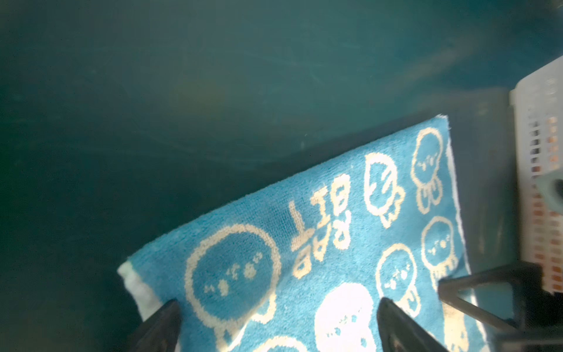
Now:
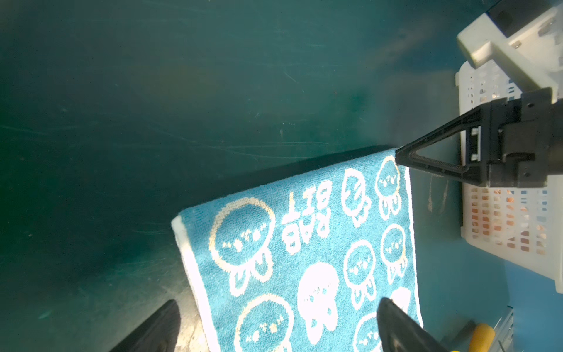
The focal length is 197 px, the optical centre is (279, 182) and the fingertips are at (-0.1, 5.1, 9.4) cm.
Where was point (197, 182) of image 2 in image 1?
[188, 202]
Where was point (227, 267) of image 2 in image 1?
[212, 319]
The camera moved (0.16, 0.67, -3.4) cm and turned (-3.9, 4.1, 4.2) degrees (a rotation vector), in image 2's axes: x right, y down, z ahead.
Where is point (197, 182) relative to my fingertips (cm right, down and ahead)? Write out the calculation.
In image 1: (188, 202)
Lens distortion: small
Without the rotation = (188, 202) rotated by (3.9, -4.1, -4.2) degrees = (172, 196)
Disparity in x = 172 − 197 = -25 px
Pixels from centre = 172 − 279 = -107 px
Depth = (focal length × move right − pixels from centre × move ahead) / disparity = (197 × 0.16 − (-107) × (-3.4)) / (-25) = (31.52 − 363.8) / (-25) = -332.28 / (-25) = 13.3 cm
Right of the camera = (x − centre x) × depth / focal length = (197 − 279) × 13.3 / 197 = -5.5 cm
Down from the camera = (y − centre y) × depth / focal length = (182 − 182) × 13.3 / 197 = 0.0 cm
Offset = (right, down, depth) − fingertips = (-5.5, 0.0, 13.3) − (-0.1, 5.1, 9.4) = (-5.4, -5.1, 3.9) cm
Between the fingers? no
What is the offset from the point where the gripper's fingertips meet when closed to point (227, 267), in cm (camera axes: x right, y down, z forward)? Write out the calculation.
In image 1: (212, 319)
Lens distortion: small
Without the rotation = (212, 319) rotated by (3.9, -4.1, -4.2) degrees = (209, 308)
Disparity in y = 308 − 267 = 41 px
Pixels from centre = 308 − 182 = 126 px
Depth = (focal length × move down − pixels from centre × move ahead) / disparity = (197 × 0.67 − 126 × (-3.4)) / 41 = (131.99 − (-428.4)) / 41 = 560.39 / 41 = 13.7 cm
Right of the camera ≈ -3.6 cm
Down from the camera ≈ 5.5 cm
Offset = (right, down, depth) − fingertips = (-3.6, 5.5, 13.7) − (-0.1, 5.1, 9.4) = (-3.5, 0.4, 4.3) cm
Between the fingers? no
